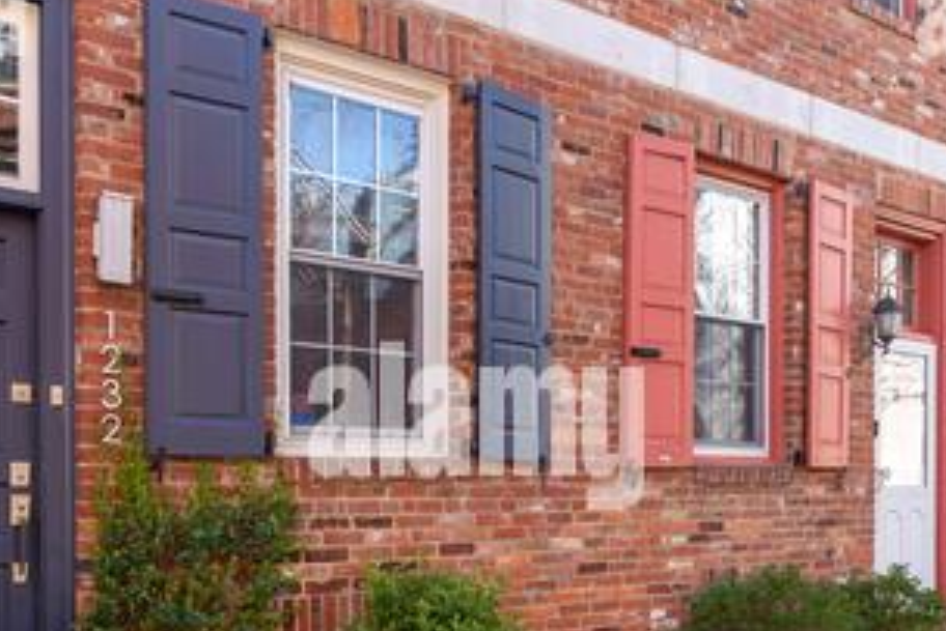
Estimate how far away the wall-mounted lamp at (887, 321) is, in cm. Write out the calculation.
Edges: (886, 293), (888, 349)
Physical size ≈ 37.4 cm
Size in pixels = sqrt((888 - 886)^2 + (349 - 293)^2) = 56 px
Focal length ≈ 980 px
Distance from the camera = focal length * physical size / size in pixels = 980 * 37.4 / 56 = 654.5 cm
